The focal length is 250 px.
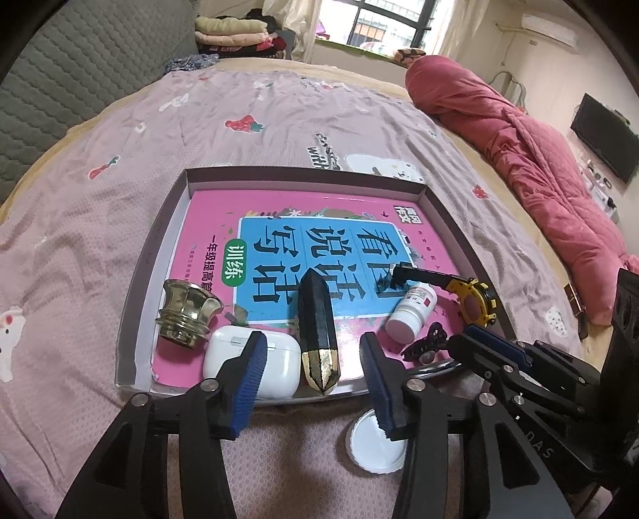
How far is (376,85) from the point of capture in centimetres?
102.4

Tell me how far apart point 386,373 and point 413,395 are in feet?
0.053

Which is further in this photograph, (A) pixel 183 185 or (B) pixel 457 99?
(B) pixel 457 99

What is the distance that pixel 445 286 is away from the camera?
0.206 metres

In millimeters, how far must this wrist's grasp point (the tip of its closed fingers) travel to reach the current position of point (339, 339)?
48

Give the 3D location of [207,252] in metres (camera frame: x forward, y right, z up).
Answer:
(0.201, -0.094, 0.019)

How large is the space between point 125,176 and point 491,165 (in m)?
1.003

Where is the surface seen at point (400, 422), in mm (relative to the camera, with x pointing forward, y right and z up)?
(62, 26, -45)

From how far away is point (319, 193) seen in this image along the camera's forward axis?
10.97 inches

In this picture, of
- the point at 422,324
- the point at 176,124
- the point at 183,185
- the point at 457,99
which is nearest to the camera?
the point at 422,324

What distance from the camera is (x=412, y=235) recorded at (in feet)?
0.872

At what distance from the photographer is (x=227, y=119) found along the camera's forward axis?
0.381 metres

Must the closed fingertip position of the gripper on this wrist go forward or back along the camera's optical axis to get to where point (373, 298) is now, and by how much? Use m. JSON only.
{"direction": "forward", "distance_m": 0.071}

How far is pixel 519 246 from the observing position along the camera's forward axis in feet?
1.051

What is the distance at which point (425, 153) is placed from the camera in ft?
1.509

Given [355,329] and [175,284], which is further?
[355,329]

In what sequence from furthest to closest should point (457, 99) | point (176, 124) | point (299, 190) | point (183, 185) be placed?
point (457, 99) > point (176, 124) > point (299, 190) > point (183, 185)

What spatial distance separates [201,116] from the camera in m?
0.377

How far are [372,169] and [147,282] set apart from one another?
1.146 feet

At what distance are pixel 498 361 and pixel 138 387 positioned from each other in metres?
0.221

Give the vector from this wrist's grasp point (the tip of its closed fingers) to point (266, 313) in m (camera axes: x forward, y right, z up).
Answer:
(0.046, -0.036, 0.006)

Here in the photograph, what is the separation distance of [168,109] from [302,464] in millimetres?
637

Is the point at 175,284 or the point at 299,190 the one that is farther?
the point at 299,190

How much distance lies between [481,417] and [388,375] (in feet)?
0.125

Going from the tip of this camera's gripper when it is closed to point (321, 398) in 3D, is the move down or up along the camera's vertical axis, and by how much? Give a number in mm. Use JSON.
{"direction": "down", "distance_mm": 32}

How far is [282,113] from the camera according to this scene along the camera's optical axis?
43.0cm

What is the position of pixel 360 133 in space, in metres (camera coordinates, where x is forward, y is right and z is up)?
(0.446, 0.093, 0.291)
